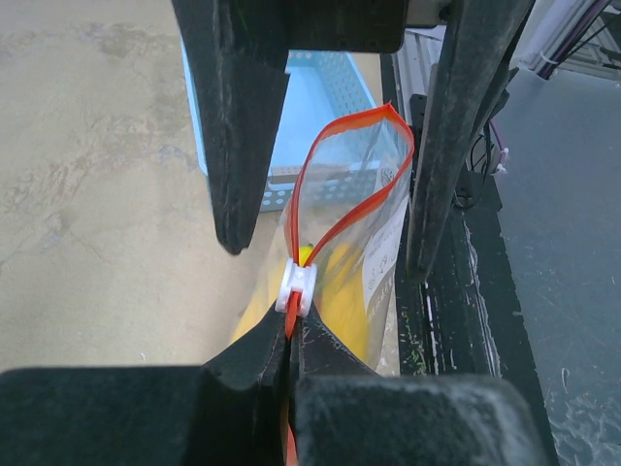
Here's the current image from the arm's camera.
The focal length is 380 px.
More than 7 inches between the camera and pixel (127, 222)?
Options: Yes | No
Yes
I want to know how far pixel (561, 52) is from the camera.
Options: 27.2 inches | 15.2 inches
27.2 inches
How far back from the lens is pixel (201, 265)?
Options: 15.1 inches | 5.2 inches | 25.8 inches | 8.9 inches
15.1 inches
